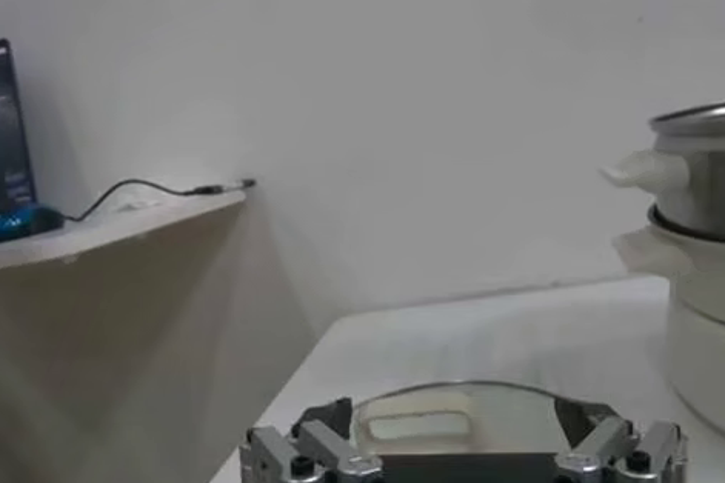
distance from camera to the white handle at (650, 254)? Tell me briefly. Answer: From the viewpoint of this photo, the white handle at (650, 254) is 14 inches away.
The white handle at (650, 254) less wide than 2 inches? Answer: Yes
